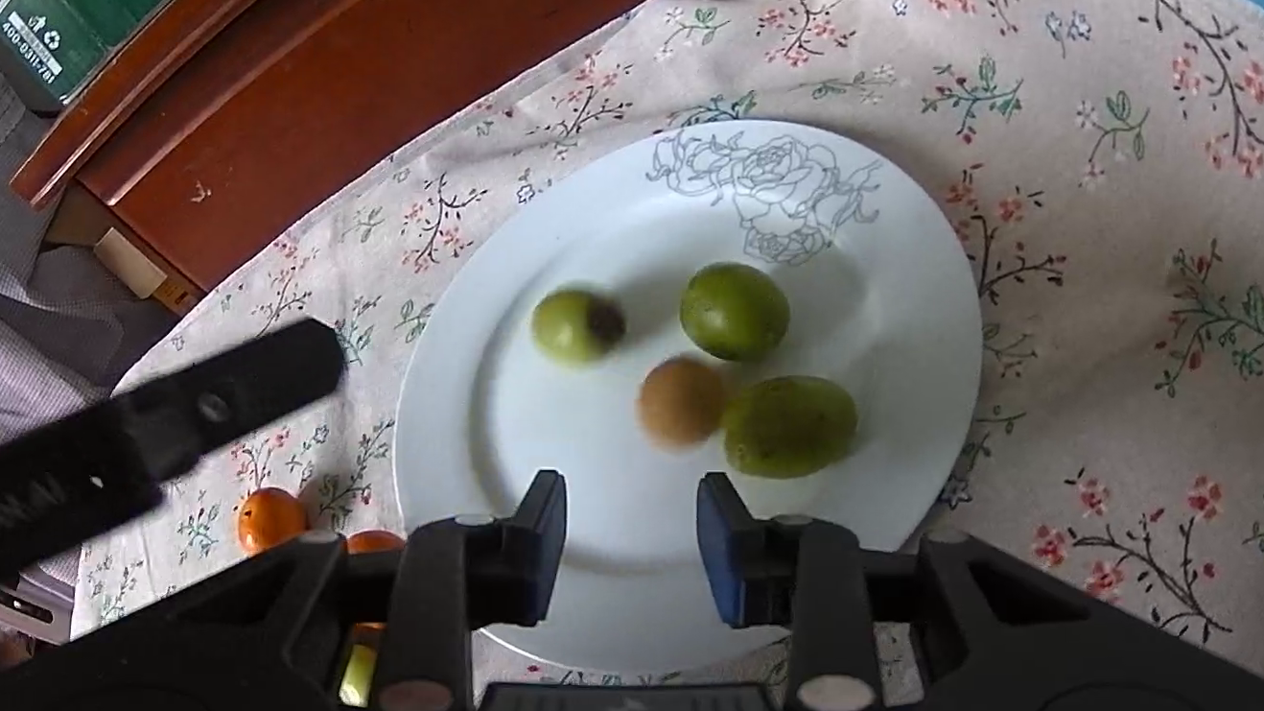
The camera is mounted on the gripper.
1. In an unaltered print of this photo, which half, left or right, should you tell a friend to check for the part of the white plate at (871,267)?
Right
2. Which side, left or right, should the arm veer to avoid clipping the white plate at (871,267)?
Left
